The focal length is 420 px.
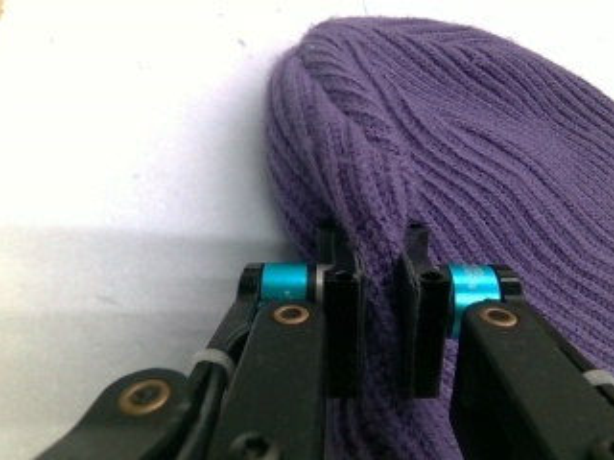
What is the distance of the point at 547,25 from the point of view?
0.850ft

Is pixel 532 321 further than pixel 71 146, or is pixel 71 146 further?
pixel 71 146

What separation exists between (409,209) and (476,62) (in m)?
0.09

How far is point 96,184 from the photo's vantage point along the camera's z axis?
0.12 m

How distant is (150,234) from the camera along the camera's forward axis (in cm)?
11.4

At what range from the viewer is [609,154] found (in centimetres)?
17.4

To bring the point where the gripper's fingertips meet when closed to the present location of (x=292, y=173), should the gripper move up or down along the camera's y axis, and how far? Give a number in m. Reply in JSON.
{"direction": "up", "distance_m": 0.022}

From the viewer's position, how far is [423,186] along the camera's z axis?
0.13m

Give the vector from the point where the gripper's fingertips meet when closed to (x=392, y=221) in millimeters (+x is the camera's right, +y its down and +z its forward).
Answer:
(4, -9, -17)

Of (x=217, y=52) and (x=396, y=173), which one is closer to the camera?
(x=396, y=173)

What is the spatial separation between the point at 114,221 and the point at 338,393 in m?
0.07

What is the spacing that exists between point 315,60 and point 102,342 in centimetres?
9.5

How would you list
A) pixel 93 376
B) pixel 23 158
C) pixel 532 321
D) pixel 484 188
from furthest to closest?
1. pixel 484 188
2. pixel 23 158
3. pixel 93 376
4. pixel 532 321

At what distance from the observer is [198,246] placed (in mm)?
116

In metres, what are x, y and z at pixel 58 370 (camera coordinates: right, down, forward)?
(-0.054, 0.031, 0.093)

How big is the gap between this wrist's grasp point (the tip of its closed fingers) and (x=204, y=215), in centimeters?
4.7

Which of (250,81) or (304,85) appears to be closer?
(304,85)

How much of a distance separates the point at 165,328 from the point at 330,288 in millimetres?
47

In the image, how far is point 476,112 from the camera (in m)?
0.16

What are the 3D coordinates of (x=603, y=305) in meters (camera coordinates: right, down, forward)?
(0.098, 0.025, 0.132)

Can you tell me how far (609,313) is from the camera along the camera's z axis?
0.13 m

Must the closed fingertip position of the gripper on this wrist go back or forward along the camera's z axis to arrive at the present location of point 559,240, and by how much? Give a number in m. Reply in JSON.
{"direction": "forward", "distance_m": 0.029}

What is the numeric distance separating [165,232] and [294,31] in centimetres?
11.1

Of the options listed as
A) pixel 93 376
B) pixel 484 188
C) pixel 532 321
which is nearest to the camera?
pixel 532 321

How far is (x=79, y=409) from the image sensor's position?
0.09m

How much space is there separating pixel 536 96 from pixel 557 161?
0.03 metres

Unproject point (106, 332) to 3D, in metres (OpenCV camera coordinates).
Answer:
(-0.046, 0.024, 0.099)
